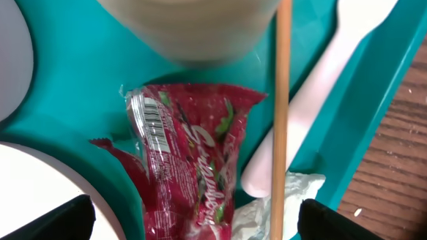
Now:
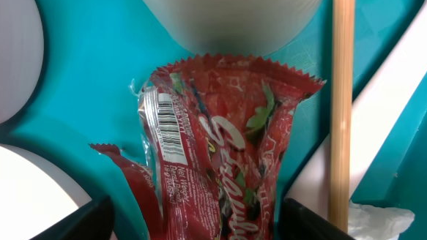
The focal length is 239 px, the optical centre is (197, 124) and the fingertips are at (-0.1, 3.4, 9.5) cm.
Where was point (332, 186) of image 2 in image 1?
[275, 164]
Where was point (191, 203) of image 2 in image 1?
[174, 181]
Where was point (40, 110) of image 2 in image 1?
[34, 109]
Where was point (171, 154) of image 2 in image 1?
[156, 144]
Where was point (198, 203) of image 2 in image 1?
[180, 180]
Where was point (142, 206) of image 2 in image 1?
[137, 187]
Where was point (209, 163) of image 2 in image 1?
[188, 152]
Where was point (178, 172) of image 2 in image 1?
[162, 157]
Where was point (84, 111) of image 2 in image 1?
[76, 110]
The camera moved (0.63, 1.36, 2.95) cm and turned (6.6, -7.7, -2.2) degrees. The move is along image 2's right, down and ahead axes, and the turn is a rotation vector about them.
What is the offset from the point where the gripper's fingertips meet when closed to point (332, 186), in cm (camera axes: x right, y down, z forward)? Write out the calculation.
Match in image 1: (275, 164)
Lens distortion: small, but the point shifts too little to triangulate reliably
Estimated depth ≈ 9.3 cm
Right of the camera = (x − centre x) × depth ÷ focal length = (332 − 197) × 9.3 ÷ 239 = 5.3 cm
Down from the camera = (y − centre y) × depth ÷ focal length = (186 − 124) × 9.3 ÷ 239 = 2.4 cm
Offset = (right, down, depth) − fingertips = (5.3, 2.4, 9.3) − (-0.1, 3.4, 9.5) = (5.4, -1.0, -0.2) cm
Between the fingers? no
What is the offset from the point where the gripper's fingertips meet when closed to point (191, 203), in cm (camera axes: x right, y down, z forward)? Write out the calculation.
Match in image 1: (174, 181)
Lens distortion: small
Corrected for the turn = (174, 181) rotated by (-6.6, 7.7, 2.2) degrees = (203, 210)
Parallax in x = 203 − 191 = 12 px
Pixels from centre = 203 − 197 = 6 px
Depth = (focal length × move right − pixels from centre × move ahead) ÷ parallax = (239 × 0.63 − 6 × 2.95) ÷ 12 = (150.57 − 17.7) ÷ 12 = 132.87 ÷ 12 = 11.1 cm
Right of the camera = (x − centre x) × depth ÷ focal length = (191 − 197) × 11.1 ÷ 239 = -0.3 cm
Down from the camera = (y − centre y) × depth ÷ focal length = (203 − 124) × 11.1 ÷ 239 = 3.7 cm
Offset = (right, down, depth) − fingertips = (-0.3, 3.7, 11.1) − (-0.1, 3.4, 9.5) = (-0.2, 0.3, 1.6) cm
Between the fingers? maybe
